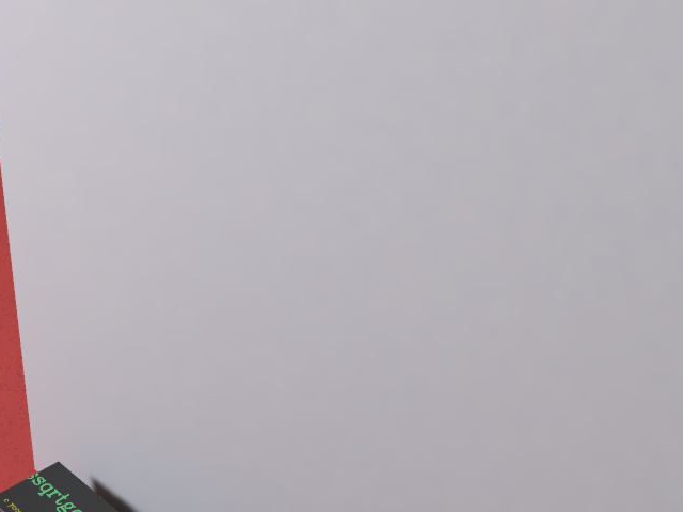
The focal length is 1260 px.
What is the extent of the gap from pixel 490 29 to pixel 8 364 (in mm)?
534

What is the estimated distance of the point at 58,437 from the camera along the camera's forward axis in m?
0.749

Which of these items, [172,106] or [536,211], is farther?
[172,106]

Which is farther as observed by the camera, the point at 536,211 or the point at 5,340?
the point at 5,340

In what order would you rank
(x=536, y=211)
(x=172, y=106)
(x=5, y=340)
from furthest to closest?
(x=5, y=340) → (x=172, y=106) → (x=536, y=211)

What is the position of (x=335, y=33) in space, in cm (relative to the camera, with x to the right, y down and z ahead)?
(-0.2, -8.6, 48.7)

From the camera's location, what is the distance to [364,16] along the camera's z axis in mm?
474

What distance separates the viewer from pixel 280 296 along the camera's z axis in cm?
57.1

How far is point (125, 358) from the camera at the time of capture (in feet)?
2.200

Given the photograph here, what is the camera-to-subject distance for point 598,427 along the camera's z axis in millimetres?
486

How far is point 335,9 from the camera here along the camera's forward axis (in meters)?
0.482

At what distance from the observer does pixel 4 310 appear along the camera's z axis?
0.921 m

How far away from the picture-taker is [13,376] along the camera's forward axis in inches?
33.82

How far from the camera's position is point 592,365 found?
18.70 inches

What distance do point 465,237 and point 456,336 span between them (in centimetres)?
4.7

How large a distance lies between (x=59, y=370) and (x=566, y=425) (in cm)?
33.2

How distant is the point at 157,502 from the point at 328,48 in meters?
0.324

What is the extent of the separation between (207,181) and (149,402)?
0.157m

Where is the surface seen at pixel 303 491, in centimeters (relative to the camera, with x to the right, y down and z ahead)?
(-1.9, 11.6, 62.1)

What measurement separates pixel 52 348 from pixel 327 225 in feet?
0.803

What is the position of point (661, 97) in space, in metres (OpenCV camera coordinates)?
(0.105, -0.052, 0.411)

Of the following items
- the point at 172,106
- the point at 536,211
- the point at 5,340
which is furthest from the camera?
the point at 5,340
